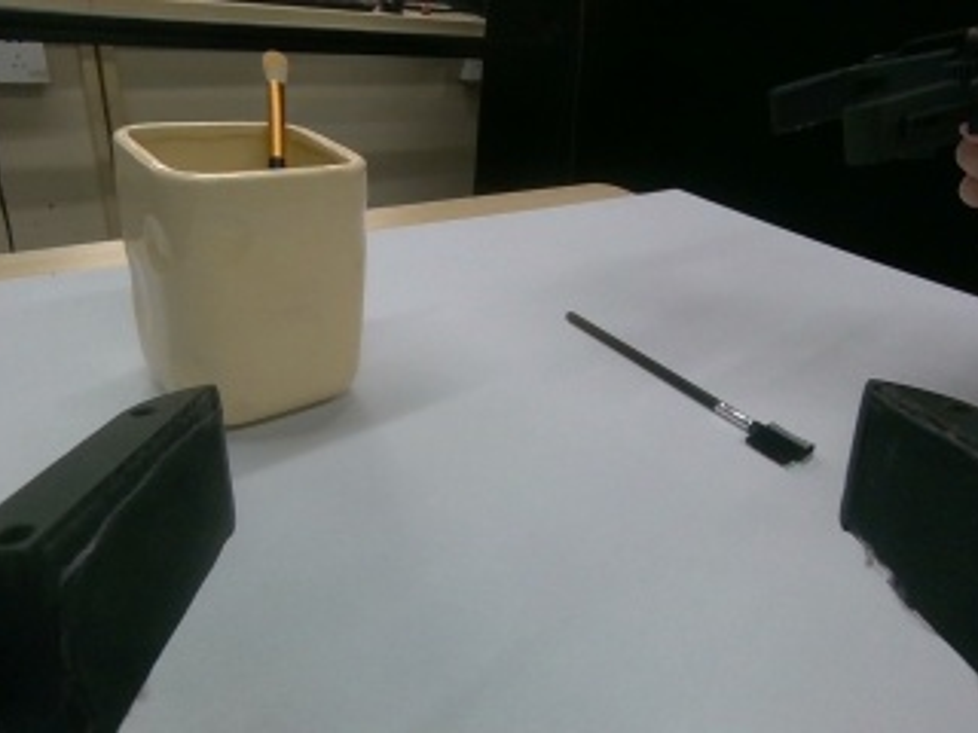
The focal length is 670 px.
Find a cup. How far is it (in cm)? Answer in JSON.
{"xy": [246, 267], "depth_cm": 24.4}
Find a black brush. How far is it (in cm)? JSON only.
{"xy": [692, 392], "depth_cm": 35.2}
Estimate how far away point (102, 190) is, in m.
1.336
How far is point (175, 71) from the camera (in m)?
1.332
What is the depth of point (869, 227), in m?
1.047
